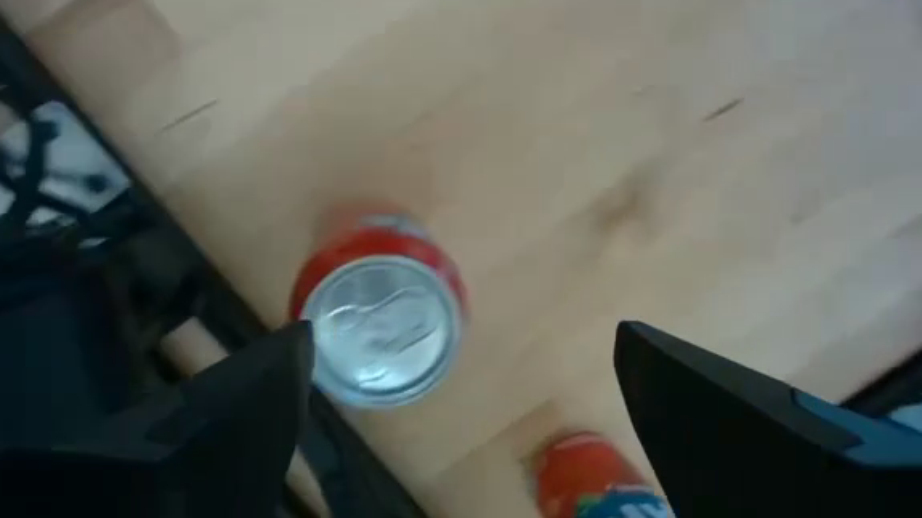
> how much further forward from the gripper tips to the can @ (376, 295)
Roughly 69 millimetres.
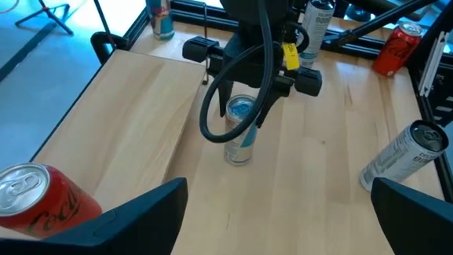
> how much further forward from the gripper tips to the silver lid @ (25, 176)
Roughly 119 millimetres.
